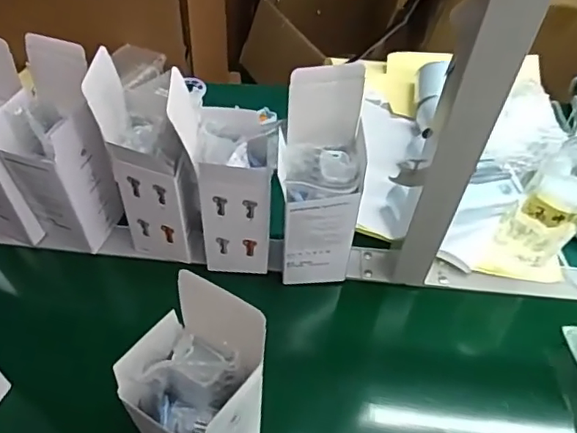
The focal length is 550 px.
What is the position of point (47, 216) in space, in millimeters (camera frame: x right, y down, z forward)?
(-292, 0, 632)

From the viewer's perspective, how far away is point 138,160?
0.527 metres

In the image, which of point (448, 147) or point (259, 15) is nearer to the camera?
point (448, 147)

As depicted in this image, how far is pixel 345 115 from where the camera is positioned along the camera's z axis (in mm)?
528

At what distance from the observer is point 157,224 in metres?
0.593

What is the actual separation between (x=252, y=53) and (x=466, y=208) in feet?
3.528

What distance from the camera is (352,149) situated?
1.808ft

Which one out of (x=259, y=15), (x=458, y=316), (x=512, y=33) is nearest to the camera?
(x=512, y=33)

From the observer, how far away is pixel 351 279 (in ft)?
2.119

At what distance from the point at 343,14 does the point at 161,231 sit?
1336 millimetres

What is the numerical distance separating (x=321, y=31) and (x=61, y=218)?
133.1cm

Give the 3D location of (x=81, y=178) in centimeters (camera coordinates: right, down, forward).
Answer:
(-22.2, -4.0, 56.2)

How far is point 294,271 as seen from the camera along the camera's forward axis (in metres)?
0.612

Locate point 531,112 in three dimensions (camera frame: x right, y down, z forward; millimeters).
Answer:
(309, -134, 741)

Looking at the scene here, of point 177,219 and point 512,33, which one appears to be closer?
point 512,33

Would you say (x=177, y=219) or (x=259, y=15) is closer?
(x=177, y=219)

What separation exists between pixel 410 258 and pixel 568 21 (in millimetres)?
919

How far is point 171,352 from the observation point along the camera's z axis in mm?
412

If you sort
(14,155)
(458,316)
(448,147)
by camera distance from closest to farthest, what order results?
(448,147), (14,155), (458,316)

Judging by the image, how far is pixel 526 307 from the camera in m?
0.733

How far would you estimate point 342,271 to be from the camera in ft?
2.055

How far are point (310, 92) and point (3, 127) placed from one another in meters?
0.307

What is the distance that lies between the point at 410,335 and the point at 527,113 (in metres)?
0.343
